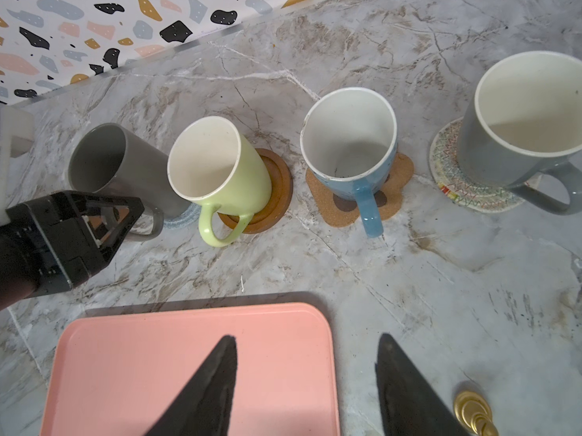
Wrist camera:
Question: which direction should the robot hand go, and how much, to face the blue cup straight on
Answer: 4.7 cm to the right and 3.1 cm up, roughly.

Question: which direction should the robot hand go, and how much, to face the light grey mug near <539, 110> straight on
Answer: 20.3 cm to the right and 4.8 cm up, roughly.

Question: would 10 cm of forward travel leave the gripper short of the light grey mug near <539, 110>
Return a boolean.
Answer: True

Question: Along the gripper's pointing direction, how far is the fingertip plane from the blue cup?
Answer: The blue cup: 20.7 cm.

